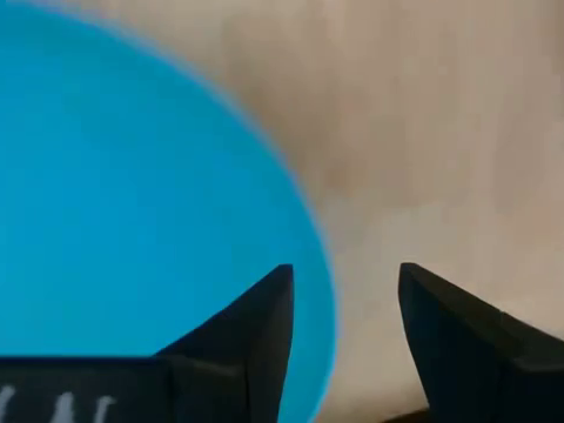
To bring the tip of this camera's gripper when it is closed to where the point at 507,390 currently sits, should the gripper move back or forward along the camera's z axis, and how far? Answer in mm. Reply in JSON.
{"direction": "back", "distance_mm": 53}

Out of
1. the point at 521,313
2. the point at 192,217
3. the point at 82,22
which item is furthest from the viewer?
the point at 521,313

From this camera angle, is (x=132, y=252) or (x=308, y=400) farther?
(x=308, y=400)

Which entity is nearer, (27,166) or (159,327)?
(27,166)

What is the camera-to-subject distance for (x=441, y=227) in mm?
176

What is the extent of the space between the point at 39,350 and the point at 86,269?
0.162ft

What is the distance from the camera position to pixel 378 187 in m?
0.167

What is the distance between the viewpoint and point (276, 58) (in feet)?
0.478

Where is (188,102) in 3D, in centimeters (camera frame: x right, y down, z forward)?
(-3.6, -4.2, 15.0)

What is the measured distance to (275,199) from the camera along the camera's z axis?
0.166 meters

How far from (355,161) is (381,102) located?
26mm

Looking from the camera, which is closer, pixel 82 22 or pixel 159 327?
pixel 82 22

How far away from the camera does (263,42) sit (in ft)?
0.472

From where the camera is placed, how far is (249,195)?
0.164 m

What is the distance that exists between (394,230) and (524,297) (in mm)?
89

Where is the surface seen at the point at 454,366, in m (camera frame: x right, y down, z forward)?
(0.034, 0.030, 0.071)

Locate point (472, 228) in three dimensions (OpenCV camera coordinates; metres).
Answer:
(0.093, 0.008, 0.178)

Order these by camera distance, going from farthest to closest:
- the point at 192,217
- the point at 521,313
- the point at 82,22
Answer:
1. the point at 521,313
2. the point at 192,217
3. the point at 82,22

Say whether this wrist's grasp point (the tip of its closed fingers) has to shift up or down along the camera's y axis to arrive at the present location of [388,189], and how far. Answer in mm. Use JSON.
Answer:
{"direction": "up", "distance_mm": 29}

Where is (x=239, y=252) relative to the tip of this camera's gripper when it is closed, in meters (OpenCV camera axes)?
(-0.037, -0.001, 0.065)

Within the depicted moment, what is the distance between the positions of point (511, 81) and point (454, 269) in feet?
0.297

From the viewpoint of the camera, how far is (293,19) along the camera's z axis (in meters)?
0.142

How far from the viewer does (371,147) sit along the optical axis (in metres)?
0.160

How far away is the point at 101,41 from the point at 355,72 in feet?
0.309

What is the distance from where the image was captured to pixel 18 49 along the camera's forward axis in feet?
0.457

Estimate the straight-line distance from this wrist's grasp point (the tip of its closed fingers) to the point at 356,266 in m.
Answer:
0.074

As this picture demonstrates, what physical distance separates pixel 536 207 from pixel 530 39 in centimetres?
7.7
